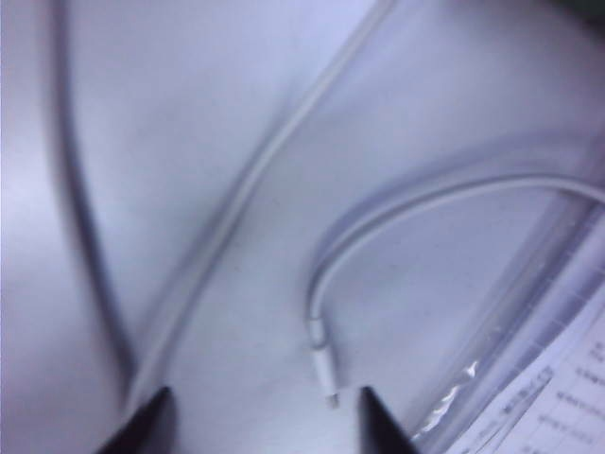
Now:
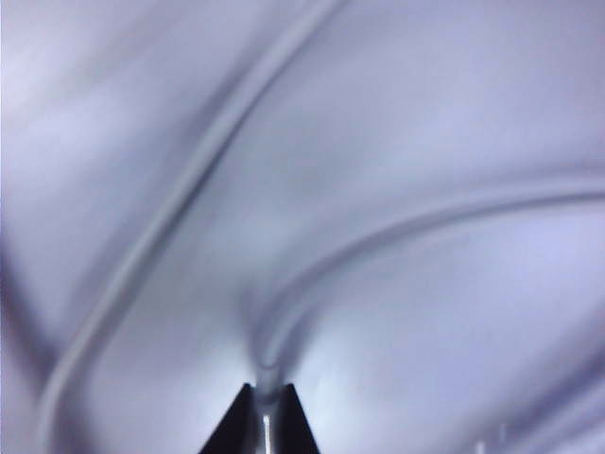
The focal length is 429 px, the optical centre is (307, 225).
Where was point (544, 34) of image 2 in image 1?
[426, 117]
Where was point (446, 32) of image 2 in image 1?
[369, 121]
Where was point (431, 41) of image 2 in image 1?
[362, 127]
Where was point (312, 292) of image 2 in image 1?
[307, 290]
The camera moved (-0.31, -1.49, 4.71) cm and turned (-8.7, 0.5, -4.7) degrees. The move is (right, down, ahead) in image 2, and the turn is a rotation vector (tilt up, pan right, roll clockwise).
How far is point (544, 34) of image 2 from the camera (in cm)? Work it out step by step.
In image 1: (426, 117)
Lens distortion: small
With the camera's turn undone = (426, 117) rotated by (8.7, -0.5, 4.7) degrees = (439, 56)
Parallax in x = 439 − 544 = -105 px
Pixels from centre = 439 − 307 = 132 px
Depth = (focal length × move right − pixels from centre × move ahead) ÷ parallax = (429 × (-0.31) − 132 × 4.71) ÷ (-105) = (-132.99 − 621.72) ÷ (-105) = -754.71 ÷ (-105) = 7.2 cm
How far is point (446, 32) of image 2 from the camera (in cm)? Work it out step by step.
In image 1: (369, 121)
Lens distortion: small
With the camera's turn undone = (369, 121) rotated by (8.7, -0.5, 4.7) degrees = (380, 55)
Parallax in x = 380 − 446 = -66 px
Pixels from centre = 380 − 307 = 73 px
Depth = (focal length × move right − pixels from centre × move ahead) ÷ parallax = (429 × (-0.31) − 73 × 4.71) ÷ (-66) = (-132.99 − 343.83) ÷ (-66) = -476.82 ÷ (-66) = 7.2 cm
